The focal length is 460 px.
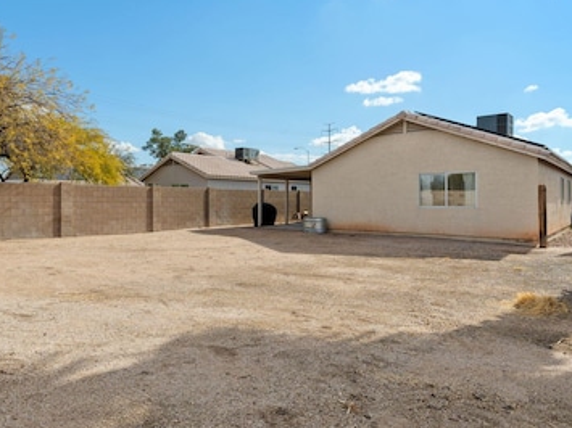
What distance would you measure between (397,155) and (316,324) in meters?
11.8

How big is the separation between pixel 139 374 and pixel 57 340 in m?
1.24

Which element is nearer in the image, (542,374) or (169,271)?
(542,374)

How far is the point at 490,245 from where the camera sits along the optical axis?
1350 centimetres

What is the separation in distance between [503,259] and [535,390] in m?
7.87

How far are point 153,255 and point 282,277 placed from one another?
4.30m

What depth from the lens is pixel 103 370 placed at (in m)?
3.48

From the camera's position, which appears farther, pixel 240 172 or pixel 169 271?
pixel 240 172

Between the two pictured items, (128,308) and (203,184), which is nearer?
(128,308)

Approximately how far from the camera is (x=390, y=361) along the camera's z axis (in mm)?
3965

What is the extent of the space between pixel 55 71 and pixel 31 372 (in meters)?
15.8

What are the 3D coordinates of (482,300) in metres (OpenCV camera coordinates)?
(2.58, 1.13, 6.57)

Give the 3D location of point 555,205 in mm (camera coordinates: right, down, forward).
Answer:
(9035, -349, 16878)

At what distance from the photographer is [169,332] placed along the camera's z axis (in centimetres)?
457

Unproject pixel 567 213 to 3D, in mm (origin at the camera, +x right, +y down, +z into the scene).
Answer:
(11047, -89, 19757)

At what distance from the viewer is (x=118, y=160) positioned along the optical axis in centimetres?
2057

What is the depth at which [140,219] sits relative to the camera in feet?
58.4

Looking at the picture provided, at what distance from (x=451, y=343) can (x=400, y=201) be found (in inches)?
460

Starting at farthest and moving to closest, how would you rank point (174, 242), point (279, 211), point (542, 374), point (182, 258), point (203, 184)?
1. point (203, 184)
2. point (279, 211)
3. point (174, 242)
4. point (182, 258)
5. point (542, 374)

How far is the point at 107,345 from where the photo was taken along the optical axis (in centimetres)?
408

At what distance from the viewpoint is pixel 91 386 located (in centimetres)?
318

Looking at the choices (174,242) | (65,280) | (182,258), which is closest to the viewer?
(65,280)

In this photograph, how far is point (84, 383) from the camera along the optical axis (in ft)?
10.6
